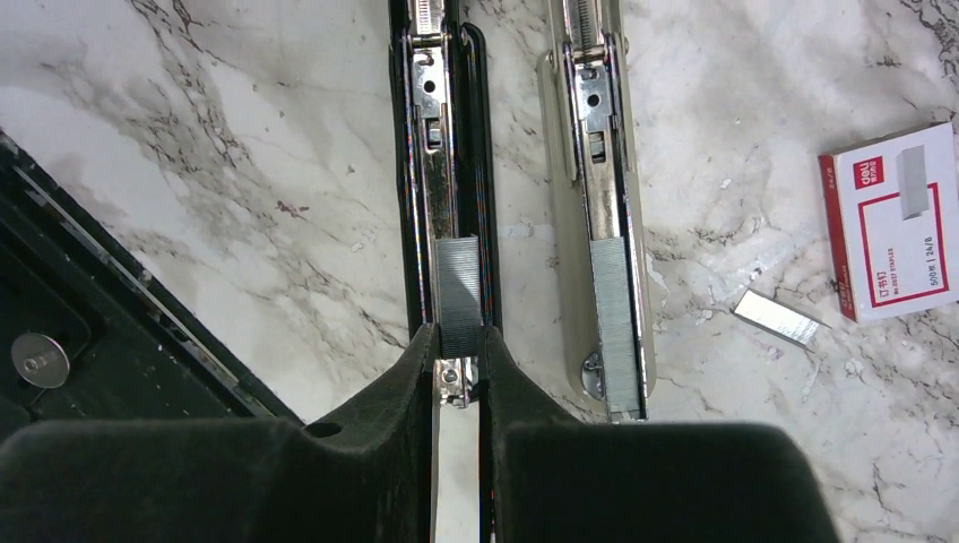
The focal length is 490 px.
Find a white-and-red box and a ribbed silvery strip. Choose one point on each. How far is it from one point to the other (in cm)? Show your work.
White-and-red box: pixel (887, 175), depth ~ 17.7 cm
Ribbed silvery strip: pixel (457, 251), depth ~ 14.3 cm
Difference across the image ~ 15.8 cm
Depth difference = 17.7 - 14.3 = 3.4 cm
Straight-line distance = sqrt(difference across the image**2 + depth difference**2) = sqrt(15.8**2 + 3.4**2) = 16.2 cm
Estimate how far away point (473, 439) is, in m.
0.237
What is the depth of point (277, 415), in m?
0.246
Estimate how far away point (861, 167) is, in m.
0.177
